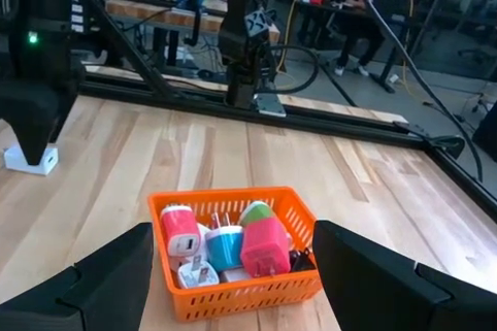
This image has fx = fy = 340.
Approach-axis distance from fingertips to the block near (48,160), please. 29.1 centimetres
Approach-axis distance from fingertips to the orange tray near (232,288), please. 10.8 centimetres
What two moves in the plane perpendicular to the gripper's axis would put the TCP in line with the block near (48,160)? left by 20.4 centimetres and down by 6.2 centimetres
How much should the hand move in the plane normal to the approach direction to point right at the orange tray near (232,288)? right by 0.6 centimetres and down by 10.3 centimetres
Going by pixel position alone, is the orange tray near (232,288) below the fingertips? yes
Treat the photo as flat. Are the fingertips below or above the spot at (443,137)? below
